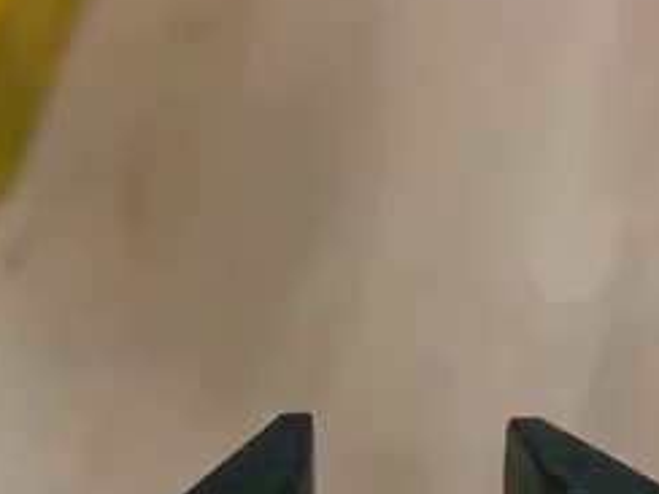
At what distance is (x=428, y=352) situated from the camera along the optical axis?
198 millimetres

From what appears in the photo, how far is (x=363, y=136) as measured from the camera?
0.711 feet

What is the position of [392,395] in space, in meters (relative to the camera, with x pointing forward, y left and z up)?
(0.195, -0.014, -0.034)

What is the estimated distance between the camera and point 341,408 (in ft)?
0.640

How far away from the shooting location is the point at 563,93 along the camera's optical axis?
21.7 cm

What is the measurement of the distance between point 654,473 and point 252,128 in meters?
0.124

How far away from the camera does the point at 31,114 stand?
212mm

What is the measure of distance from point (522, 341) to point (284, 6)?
0.342 feet

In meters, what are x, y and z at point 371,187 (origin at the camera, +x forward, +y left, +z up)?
(0.212, -0.010, 0.014)

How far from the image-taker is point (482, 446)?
190mm

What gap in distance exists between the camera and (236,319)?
0.667 ft

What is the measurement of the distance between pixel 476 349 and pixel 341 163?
0.056m

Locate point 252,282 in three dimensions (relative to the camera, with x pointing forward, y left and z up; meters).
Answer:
(0.206, 0.018, -0.009)

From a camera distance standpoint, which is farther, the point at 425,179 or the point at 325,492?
the point at 425,179

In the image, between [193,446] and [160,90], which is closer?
[193,446]

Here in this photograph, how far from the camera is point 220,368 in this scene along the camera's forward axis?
200 mm

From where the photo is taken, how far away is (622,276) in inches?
7.92

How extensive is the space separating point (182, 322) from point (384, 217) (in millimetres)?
54

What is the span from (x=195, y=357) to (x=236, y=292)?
0.059 ft

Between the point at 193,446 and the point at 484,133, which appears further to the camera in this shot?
the point at 484,133
